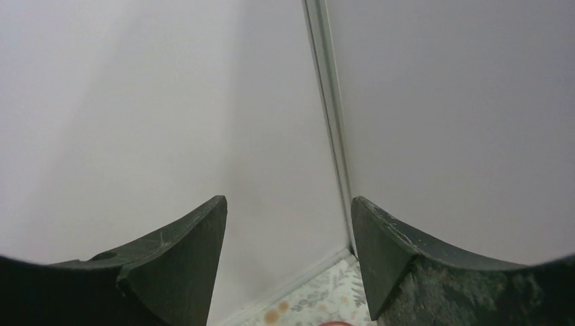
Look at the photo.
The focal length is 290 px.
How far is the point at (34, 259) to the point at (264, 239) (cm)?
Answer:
approximately 42.9 centimeters
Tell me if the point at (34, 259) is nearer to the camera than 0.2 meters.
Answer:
no
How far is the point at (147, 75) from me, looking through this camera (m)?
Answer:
approximately 0.446 meters
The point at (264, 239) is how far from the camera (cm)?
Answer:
approximately 71.0 centimeters
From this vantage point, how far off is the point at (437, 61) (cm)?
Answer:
approximately 35.5 centimeters
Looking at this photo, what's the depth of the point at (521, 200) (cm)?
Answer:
approximately 33.6 centimeters
